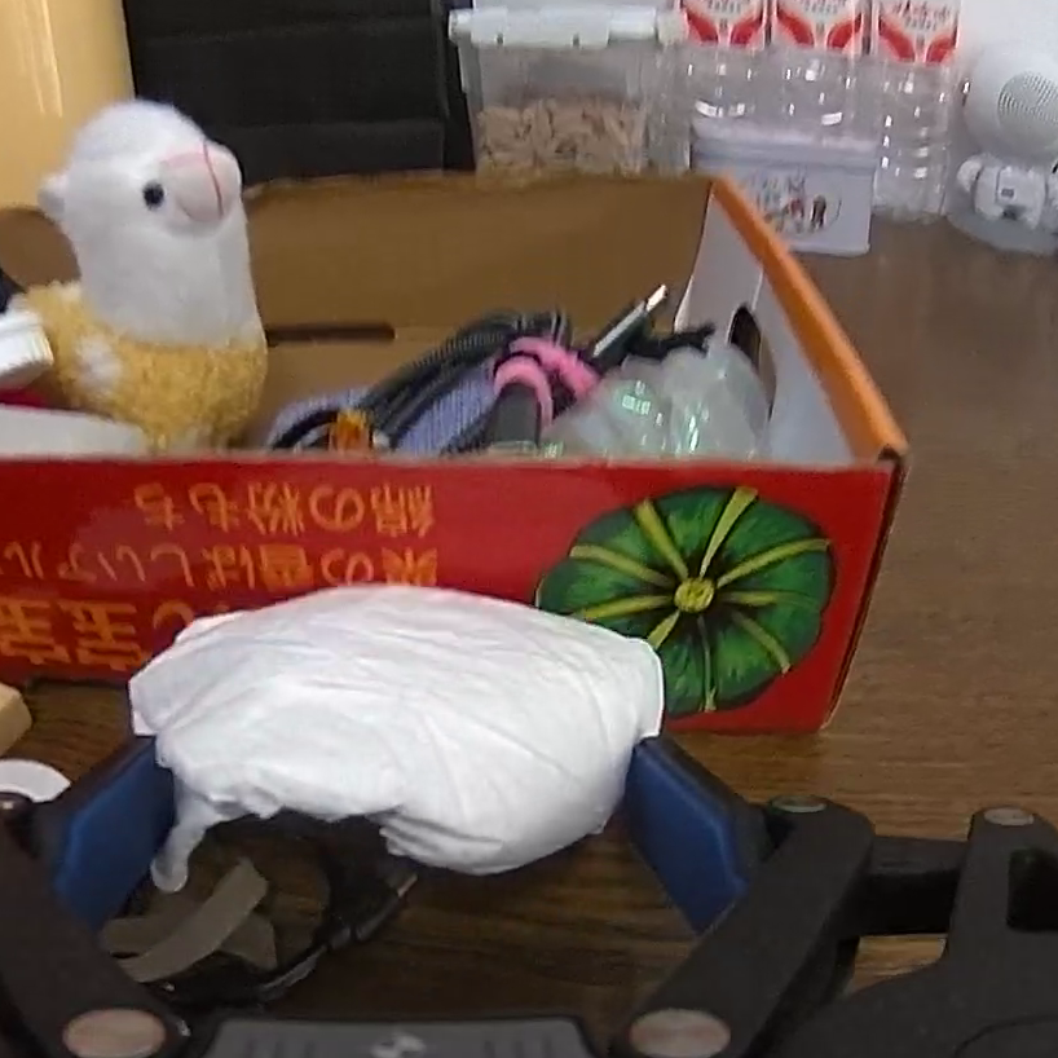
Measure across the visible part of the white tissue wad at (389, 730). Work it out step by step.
Physical size ≈ 7.2 cm
Edges: (157, 743), (662, 716)
Apparent size = √((662 - 157)² + (743 - 716)²) = 506 px
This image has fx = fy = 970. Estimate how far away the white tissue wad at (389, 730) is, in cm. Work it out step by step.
Depth = focal length · physical size / apparent size = 970 · 7.2 / 506 = 13.8 cm
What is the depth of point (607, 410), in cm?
22.7
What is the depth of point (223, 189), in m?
0.255
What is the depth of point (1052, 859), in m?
0.073
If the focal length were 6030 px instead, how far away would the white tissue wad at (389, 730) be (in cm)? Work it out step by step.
Depth = focal length · physical size / apparent size = 6030 · 7.2 / 506 = 85.8 cm
